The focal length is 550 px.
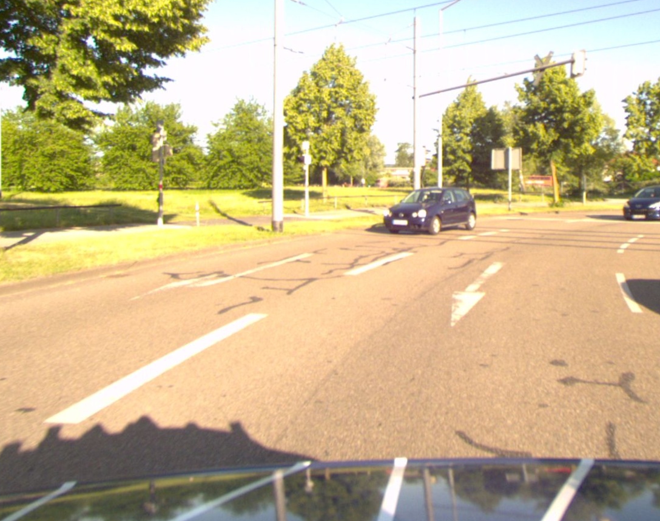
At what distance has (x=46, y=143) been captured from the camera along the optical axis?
53200mm

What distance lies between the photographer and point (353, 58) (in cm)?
3206

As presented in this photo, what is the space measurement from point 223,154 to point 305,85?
2673 centimetres

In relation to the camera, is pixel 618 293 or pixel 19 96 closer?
pixel 618 293

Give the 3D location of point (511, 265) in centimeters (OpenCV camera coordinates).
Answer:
(367, 11, 1072)

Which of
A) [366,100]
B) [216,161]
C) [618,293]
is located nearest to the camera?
[618,293]

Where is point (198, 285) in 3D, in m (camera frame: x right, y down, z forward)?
(-2.09, 0.37, 9.72)

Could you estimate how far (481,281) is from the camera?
912 cm

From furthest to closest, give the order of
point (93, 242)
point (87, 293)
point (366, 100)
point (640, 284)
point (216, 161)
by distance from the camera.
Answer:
point (216, 161), point (366, 100), point (93, 242), point (87, 293), point (640, 284)

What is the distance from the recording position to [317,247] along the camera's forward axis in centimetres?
1468

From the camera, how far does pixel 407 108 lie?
71.5ft

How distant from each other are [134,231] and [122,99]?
783 centimetres

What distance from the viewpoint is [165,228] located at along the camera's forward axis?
20801mm

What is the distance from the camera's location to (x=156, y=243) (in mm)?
15058

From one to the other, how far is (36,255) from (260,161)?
44261 mm

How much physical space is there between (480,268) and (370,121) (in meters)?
22.6

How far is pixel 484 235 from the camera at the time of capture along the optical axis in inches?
680

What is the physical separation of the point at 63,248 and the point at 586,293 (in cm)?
1204

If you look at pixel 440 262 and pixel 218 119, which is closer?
pixel 440 262

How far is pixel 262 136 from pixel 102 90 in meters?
46.2

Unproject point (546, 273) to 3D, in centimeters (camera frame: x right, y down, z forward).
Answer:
(389, 25, 952)

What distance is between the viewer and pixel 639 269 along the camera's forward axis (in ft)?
31.7

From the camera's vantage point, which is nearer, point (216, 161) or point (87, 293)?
point (87, 293)
